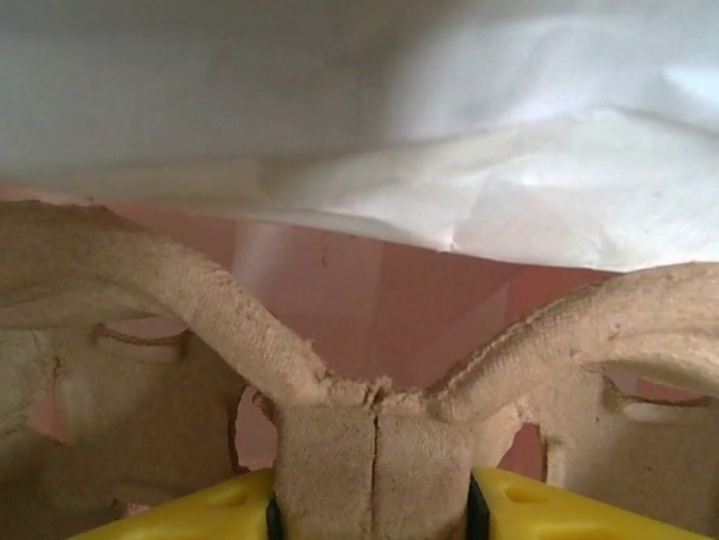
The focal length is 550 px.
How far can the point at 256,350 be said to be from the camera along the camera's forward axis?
0.228 feet

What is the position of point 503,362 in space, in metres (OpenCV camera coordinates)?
(0.017, 0.011, 0.066)

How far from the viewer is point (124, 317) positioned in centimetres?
8.7

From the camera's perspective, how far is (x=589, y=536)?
0.224 ft

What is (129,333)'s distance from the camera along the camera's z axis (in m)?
0.100

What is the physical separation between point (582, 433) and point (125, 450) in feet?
0.282

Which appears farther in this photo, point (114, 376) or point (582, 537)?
point (114, 376)

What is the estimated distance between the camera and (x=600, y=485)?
0.331 feet

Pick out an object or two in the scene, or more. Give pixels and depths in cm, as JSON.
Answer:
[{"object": "moulded pulp cup carrier", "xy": [173, 293], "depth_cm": 7.1}]

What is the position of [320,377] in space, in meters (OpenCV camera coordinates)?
(-0.005, 0.014, 0.069)

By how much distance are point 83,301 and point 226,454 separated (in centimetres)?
4.0

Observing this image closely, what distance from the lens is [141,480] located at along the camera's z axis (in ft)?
0.347

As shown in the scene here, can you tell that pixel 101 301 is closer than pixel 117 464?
Yes

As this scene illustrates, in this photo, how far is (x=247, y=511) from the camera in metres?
0.073

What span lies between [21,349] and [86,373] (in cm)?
1.2

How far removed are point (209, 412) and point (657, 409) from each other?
83mm

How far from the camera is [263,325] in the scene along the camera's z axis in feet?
0.228
